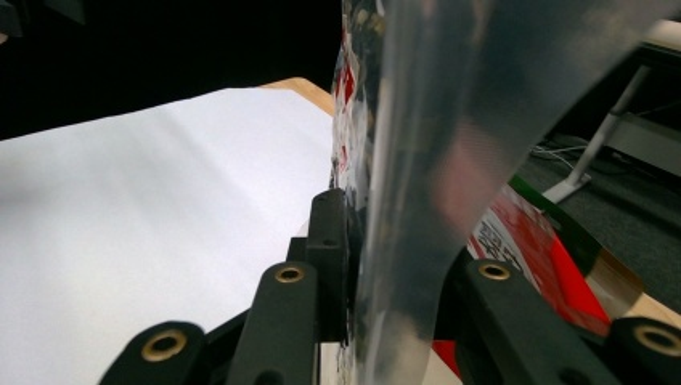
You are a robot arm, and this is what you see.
camera depth of pixel [484, 303]: 6 centimeters
camera depth of pixel [585, 167]: 152 centimeters
camera depth of pixel [561, 356]: 5 centimeters
camera depth of pixel [587, 243]: 21 centimeters
camera depth of pixel [293, 291]: 7 centimeters
